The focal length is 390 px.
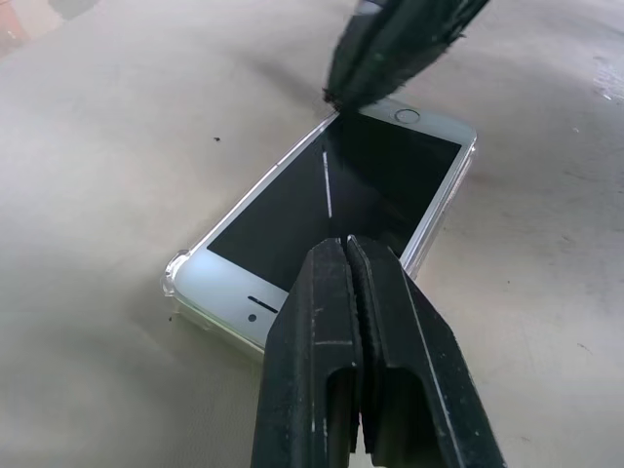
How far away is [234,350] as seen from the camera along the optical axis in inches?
3.90

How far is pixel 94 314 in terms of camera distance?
0.10 m

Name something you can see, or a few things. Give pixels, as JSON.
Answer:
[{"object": "clear plastic phone case", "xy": [171, 284]}, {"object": "white smartphone", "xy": [331, 209]}]

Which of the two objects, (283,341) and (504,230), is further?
(504,230)

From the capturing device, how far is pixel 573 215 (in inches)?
5.50

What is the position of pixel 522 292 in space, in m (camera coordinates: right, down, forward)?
(0.065, 0.017, 0.117)

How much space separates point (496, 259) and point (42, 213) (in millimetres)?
146

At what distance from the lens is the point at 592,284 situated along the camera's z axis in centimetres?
12.2

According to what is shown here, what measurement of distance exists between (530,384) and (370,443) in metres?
0.06

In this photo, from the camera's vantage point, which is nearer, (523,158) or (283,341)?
(283,341)

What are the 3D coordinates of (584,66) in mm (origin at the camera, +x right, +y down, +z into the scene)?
(152, -94, 212)

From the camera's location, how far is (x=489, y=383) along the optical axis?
0.10m

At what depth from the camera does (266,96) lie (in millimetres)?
168

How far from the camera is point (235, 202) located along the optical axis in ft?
0.43

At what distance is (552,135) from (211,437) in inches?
7.00

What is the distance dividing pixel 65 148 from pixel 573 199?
190 mm

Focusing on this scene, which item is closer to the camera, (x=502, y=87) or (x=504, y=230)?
(x=504, y=230)

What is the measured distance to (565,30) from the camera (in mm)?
236
